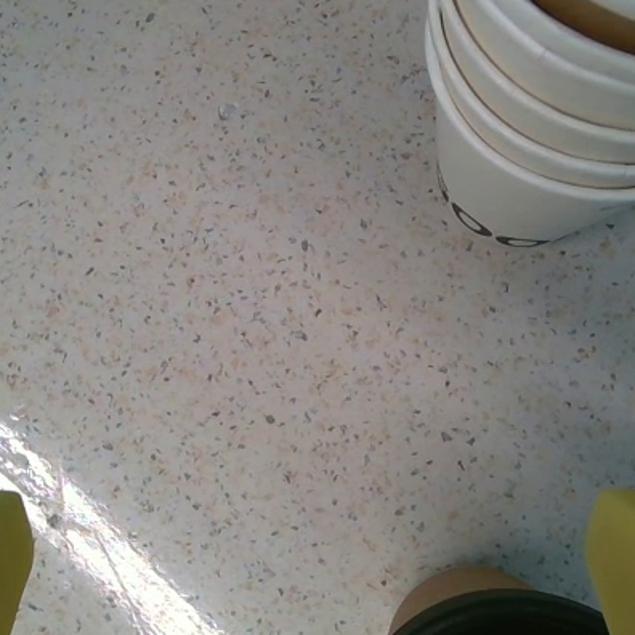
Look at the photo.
For alignment with the gripper, which side of the frame should the black lid at column 499, row 627 be shifted toward? -> left
Down or up — which way should the gripper shift in the frame to retreat from the black lid at column 499, row 627? -> up
